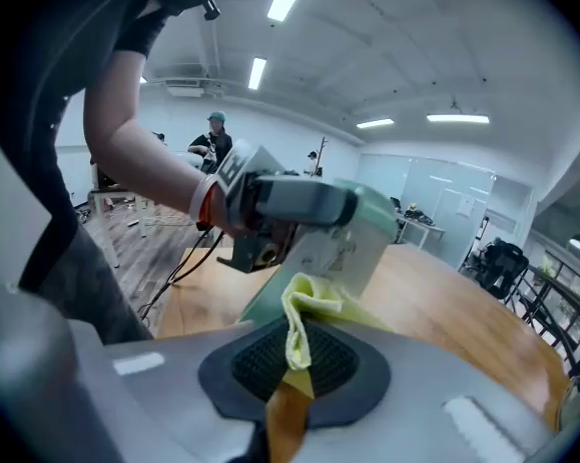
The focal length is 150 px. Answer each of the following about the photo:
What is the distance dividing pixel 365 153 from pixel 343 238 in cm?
606.0

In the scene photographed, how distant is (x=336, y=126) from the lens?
13.988 ft

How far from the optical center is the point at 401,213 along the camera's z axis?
2.58 meters

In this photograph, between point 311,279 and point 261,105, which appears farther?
point 261,105

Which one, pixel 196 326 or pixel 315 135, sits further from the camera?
pixel 315 135

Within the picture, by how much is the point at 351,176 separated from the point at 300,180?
6012 mm

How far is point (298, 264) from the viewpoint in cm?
10.5

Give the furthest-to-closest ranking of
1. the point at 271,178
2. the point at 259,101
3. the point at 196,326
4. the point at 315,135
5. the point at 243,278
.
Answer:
1. the point at 315,135
2. the point at 259,101
3. the point at 243,278
4. the point at 196,326
5. the point at 271,178

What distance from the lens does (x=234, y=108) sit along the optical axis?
3.69m

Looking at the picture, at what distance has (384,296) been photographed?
288 mm

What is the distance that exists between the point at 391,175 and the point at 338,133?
2263 mm

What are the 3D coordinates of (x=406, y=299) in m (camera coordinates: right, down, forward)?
(0.273, 0.159, 0.281)

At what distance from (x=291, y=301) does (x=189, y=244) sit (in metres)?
2.02

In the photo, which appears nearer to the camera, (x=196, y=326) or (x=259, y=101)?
(x=196, y=326)

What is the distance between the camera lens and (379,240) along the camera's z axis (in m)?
0.10

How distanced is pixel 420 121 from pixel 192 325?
535.3 cm

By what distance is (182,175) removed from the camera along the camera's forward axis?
0.18 metres

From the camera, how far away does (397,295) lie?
293mm

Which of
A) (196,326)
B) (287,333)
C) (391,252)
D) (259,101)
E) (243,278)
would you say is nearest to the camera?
(287,333)

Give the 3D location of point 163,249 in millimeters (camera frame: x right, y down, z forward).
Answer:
(-1463, 191, 1473)

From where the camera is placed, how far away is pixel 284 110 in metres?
3.82

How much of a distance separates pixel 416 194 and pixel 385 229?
454.7 cm

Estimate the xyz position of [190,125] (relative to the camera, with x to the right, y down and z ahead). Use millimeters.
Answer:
(-2736, -2932, 3319)
